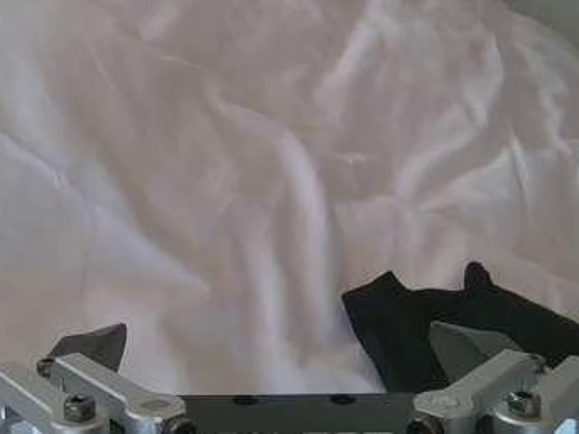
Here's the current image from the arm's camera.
Nearer to camera: the surface at (389, 363), or the surface at (454, 139)?

The surface at (389, 363)

Please compare the surface at (443, 110) and the surface at (539, 341) and say which is nearer to the camera.

The surface at (539, 341)

Which has more distance from the camera: the surface at (309, 277) or the surface at (343, 2)?

The surface at (343, 2)

How far is the surface at (314, 365) from where the picture was taken? Roughly is fine. Spell it out.

Thirty-four centimetres

